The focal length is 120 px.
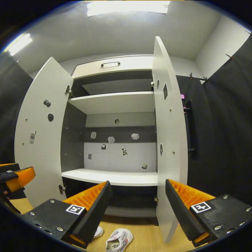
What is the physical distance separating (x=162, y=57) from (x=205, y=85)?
41.47 inches

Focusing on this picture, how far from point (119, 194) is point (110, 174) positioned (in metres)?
0.218

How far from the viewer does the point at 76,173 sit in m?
0.506

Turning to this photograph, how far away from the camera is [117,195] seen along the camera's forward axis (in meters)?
0.602

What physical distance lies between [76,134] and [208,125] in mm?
1025

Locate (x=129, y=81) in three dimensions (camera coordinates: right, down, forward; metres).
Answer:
(0.018, -0.311, 0.639)

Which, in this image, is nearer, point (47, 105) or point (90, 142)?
point (47, 105)

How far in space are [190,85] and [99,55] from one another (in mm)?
1797

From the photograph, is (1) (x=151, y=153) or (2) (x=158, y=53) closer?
(2) (x=158, y=53)

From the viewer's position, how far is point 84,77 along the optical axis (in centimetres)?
56.8

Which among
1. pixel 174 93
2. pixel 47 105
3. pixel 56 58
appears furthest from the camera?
pixel 56 58

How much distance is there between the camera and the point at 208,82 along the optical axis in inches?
34.52

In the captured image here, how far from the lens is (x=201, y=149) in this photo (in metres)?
0.716

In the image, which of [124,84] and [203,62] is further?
[203,62]

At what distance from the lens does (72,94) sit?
582 mm

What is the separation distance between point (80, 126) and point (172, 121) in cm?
65.0

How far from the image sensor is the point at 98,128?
783 mm

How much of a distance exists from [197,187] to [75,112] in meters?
1.099

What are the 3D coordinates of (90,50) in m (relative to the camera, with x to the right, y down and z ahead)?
(-0.732, -1.657, 1.600)

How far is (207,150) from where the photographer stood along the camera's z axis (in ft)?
2.291

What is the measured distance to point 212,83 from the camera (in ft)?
2.602

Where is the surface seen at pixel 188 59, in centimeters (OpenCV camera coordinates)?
(119.8, -152.4, 160.5)

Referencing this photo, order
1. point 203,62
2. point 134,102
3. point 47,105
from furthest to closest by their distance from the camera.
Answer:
point 203,62 > point 134,102 > point 47,105
